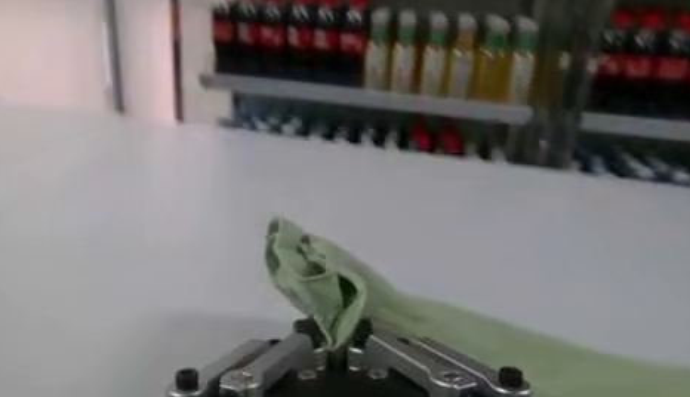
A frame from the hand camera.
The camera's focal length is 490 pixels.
- Quick check: how far is point <199, 27> from point <407, 273>? Answer in mm. Number only.
= 1722
- How far would I have to move to get from point <153, 245> to point <600, 227> in a straight line? Answer in mm. Number only.
= 403
- For the log: distance between point <453, 249> and point <456, 251>? Answer in mm. Number only.
= 3
